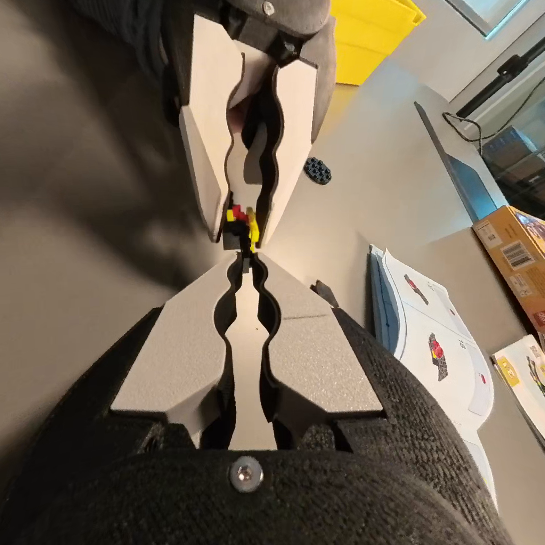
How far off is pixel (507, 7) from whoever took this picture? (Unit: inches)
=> About 98.3 in.
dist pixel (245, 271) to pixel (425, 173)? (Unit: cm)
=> Roughly 40.2 cm in a straight line.
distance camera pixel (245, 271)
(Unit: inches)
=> It's 5.6 in away.
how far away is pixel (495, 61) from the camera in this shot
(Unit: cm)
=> The depth is 277.4 cm.
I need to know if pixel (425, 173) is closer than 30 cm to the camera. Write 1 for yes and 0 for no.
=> 0
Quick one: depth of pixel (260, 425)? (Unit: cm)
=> I'd say 14.6 cm.
